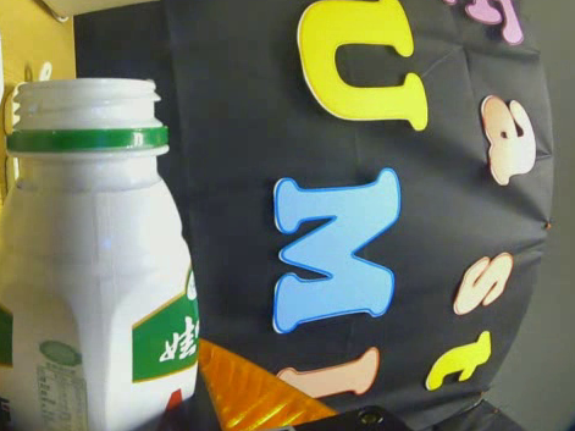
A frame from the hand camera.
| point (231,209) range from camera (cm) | 77.1 |
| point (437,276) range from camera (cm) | 97.9 |
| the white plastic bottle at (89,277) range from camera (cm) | 7.5 |
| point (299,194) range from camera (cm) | 81.1 |
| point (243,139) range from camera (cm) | 75.8 |
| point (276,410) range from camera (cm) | 10.2 |
